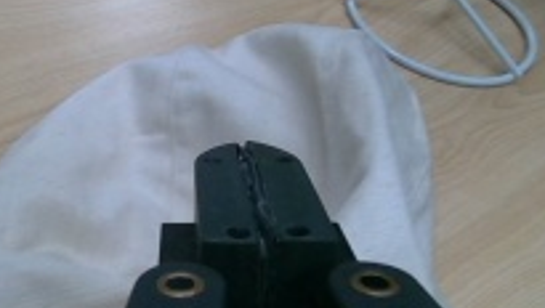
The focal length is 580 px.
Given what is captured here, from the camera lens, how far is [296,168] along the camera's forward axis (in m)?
0.107

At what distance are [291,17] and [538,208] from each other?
0.619 ft

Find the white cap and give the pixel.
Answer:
(139,157)

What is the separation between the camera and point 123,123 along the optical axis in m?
0.247

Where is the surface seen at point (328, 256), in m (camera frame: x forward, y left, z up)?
(0.083, -0.007, -0.014)

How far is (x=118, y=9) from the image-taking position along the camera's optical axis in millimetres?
361

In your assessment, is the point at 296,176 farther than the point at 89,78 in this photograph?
No

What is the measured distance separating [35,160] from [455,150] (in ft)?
0.773

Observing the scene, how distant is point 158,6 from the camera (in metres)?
0.372

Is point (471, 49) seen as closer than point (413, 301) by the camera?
No

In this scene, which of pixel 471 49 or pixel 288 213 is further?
pixel 471 49

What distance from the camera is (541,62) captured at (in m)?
0.430

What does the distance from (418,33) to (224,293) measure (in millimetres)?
377

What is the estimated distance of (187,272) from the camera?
0.246ft

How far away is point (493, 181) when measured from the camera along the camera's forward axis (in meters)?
0.339

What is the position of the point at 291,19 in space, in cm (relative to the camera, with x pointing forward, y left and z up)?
(39.6, -1.1, 9.0)

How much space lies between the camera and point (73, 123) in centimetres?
23.7

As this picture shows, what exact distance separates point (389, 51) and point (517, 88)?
86 millimetres
